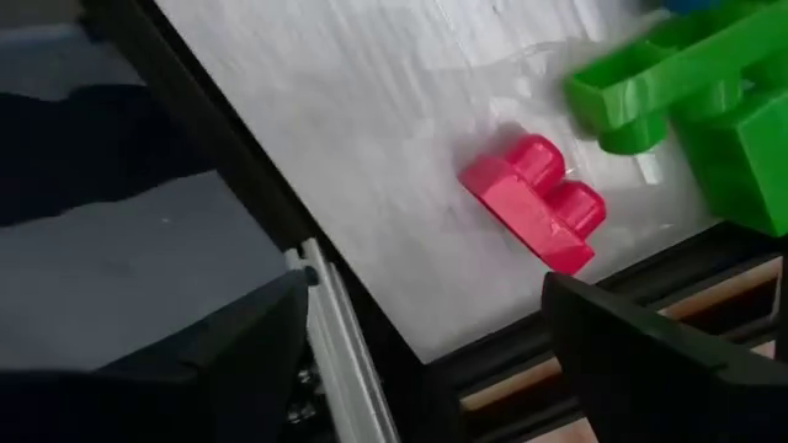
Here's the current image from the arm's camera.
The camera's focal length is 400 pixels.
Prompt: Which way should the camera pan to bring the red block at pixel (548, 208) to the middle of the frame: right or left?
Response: right

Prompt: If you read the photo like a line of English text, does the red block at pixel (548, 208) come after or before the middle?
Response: after

